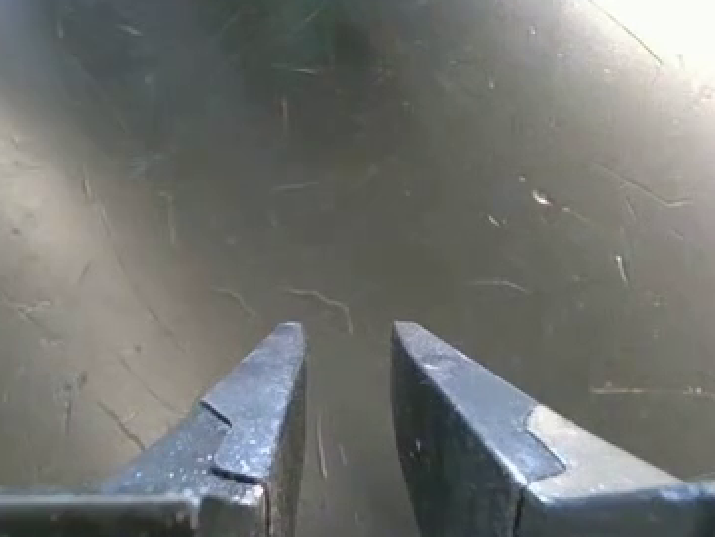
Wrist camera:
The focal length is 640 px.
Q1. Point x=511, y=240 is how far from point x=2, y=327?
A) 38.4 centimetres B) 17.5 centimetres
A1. B

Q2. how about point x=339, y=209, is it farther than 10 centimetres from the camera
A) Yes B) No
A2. A

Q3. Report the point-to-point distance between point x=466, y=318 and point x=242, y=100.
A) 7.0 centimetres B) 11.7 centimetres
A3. B

